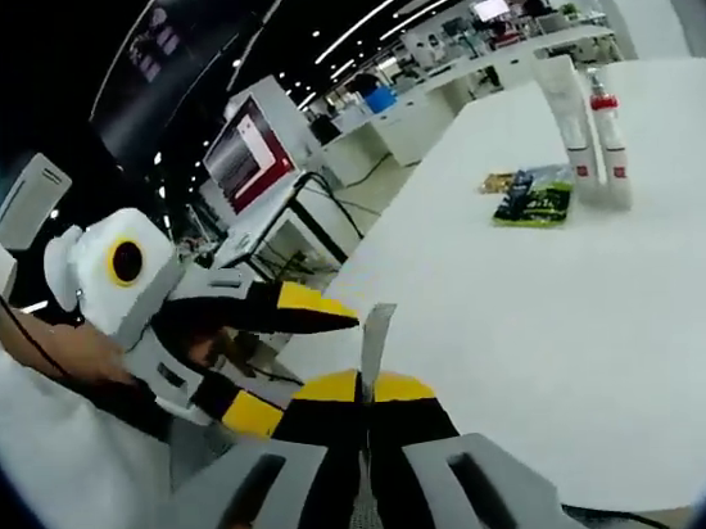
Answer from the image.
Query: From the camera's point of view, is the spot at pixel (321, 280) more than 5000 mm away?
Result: No
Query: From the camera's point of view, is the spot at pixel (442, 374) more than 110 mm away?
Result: Yes
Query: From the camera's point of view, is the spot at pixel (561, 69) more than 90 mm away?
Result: Yes
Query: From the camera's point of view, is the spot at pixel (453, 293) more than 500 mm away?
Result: No
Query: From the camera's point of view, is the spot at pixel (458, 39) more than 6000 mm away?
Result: No
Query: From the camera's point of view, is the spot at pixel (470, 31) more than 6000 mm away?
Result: No
